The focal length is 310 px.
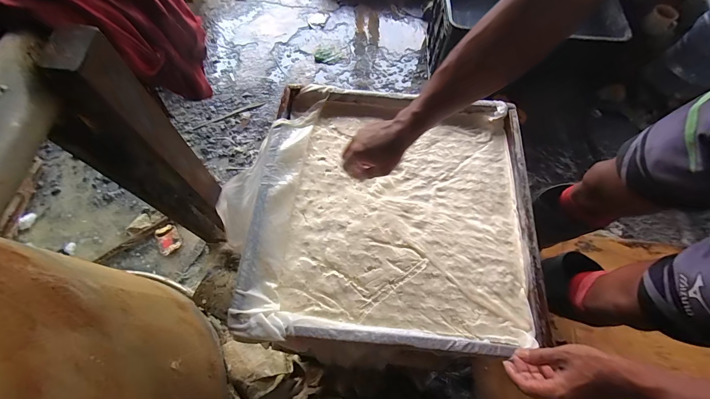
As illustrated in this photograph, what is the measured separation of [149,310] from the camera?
0.656 meters

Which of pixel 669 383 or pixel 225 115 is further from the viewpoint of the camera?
pixel 225 115

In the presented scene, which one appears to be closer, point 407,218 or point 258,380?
point 407,218

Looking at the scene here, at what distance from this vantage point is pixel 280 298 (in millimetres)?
544

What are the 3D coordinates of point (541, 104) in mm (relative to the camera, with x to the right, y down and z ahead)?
(766, -389, 1293)

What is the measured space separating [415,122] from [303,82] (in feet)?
3.271

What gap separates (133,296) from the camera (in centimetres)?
64.5

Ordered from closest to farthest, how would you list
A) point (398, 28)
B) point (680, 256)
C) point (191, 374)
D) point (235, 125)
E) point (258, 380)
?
point (680, 256) < point (191, 374) < point (258, 380) < point (235, 125) < point (398, 28)

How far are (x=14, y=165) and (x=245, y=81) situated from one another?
1139mm

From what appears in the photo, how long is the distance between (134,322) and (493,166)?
764 mm

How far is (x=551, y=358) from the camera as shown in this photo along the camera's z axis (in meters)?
0.409

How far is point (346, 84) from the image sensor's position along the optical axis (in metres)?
1.318

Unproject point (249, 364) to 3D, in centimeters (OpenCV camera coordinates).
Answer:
(-28.0, 44.0, 83.9)

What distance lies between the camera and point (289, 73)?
135.1 cm

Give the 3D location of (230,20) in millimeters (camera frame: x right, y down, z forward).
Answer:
(-582, -840, 1476)

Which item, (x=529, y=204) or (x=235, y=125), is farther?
(x=235, y=125)

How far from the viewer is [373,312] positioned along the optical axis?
0.538m

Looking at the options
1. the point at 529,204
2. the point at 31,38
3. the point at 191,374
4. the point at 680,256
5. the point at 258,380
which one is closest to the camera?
the point at 31,38

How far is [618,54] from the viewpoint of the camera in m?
1.225

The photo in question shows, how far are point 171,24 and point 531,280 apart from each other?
2.239 feet

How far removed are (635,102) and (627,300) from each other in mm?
1275

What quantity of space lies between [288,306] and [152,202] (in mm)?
369

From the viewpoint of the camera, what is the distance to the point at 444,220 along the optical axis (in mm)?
610
